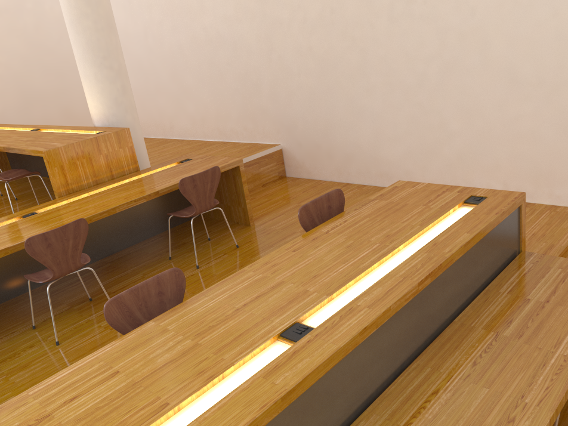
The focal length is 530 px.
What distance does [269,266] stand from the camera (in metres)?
2.37

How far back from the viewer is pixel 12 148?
4.50 metres

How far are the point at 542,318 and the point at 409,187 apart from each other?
1.12 m

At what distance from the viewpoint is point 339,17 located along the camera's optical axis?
190 inches

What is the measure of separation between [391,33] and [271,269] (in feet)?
9.77

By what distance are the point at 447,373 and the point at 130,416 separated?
3.77ft

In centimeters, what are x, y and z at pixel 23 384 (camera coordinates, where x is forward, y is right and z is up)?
(287, -142, -93)

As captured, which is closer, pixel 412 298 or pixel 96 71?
pixel 412 298

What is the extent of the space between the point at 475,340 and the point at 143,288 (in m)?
1.38

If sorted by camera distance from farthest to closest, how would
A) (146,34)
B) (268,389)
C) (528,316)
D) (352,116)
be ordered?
(146,34), (352,116), (528,316), (268,389)

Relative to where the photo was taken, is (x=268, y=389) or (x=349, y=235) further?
(x=349, y=235)

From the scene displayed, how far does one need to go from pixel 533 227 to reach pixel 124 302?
2925 mm

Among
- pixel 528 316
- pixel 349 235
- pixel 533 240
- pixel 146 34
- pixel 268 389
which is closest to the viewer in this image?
pixel 268 389

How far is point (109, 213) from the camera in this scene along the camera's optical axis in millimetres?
3663

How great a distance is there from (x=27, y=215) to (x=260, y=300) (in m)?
2.50

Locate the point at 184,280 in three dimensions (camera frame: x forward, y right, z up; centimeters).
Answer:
(233, -44, -30)

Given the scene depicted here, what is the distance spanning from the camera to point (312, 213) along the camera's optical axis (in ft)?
9.41

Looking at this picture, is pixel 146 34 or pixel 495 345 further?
pixel 146 34

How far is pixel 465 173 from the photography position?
4501 mm

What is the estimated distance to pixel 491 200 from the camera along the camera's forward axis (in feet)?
8.93

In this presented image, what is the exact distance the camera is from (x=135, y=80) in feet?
24.5

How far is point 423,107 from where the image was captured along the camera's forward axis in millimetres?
4554

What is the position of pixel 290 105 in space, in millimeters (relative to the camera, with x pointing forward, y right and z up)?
(5604, 73, 1138)
